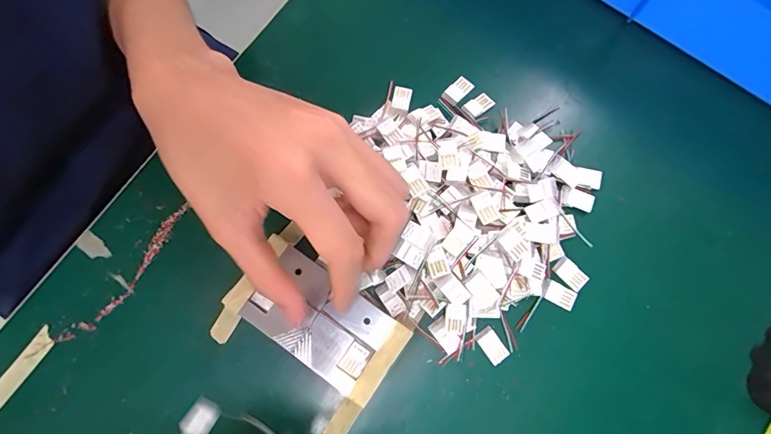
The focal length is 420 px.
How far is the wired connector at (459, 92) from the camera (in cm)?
27.6
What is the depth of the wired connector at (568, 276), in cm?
25.1
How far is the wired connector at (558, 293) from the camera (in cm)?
25.2
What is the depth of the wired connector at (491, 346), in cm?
24.7
